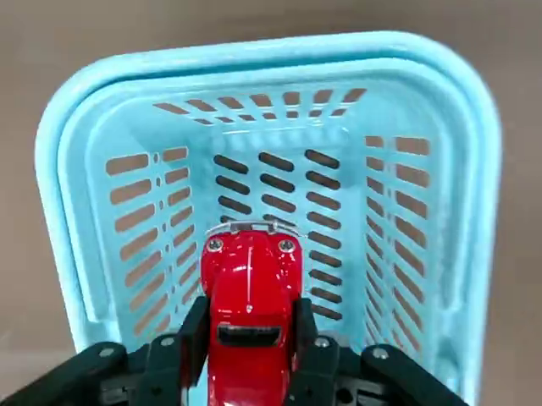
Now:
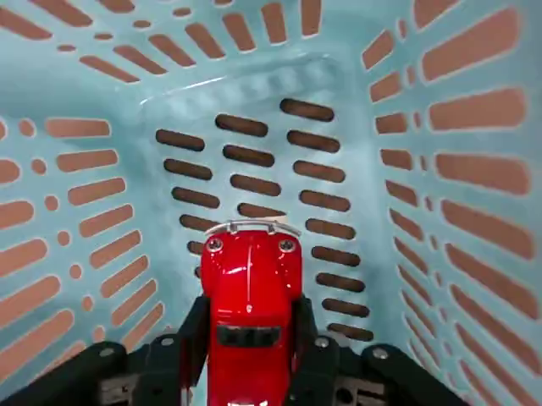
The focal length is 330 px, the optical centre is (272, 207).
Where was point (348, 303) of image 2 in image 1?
[328, 292]
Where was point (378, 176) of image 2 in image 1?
[362, 210]
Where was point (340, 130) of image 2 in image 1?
[342, 176]
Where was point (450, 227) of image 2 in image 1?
[396, 254]
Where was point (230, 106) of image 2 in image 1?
[272, 147]
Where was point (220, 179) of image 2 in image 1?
[254, 195]
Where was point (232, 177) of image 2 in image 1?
[263, 195]
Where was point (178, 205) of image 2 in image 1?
[221, 208]
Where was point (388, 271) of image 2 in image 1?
[359, 273]
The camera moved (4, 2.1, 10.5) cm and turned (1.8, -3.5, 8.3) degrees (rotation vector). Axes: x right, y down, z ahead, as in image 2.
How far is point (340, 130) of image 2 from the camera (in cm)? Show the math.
In image 1: (342, 176)
Lens distortion: small
Without the rotation = (342, 176) rotated by (-1.8, 3.5, -8.3) degrees = (359, 175)
Shift in y = 175 - 130 = 45 px
Pixels from centre = 175 - 207 = -32 px
Depth = (focal length * move down - pixels from centre * move ahead) / shift = (330 * 2.1 - (-32) * 10.5) / 45 = (693 - (-336)) / 45 = 1029 / 45 = 22.9 cm
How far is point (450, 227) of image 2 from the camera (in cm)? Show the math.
In image 1: (396, 254)
Lens distortion: small
Without the rotation = (396, 254) rotated by (-1.8, 3.5, -8.3) degrees = (427, 245)
Shift in x = 427 - 450 = -23 px
Pixels from centre = 427 - 272 = 155 px
Depth = (focal length * move right - pixels from centre * move ahead) / shift = (330 * 4 - 155 * 10.5) / (-23) = (1320 - 1627.5) / (-23) = -307.5 / (-23) = 13.4 cm
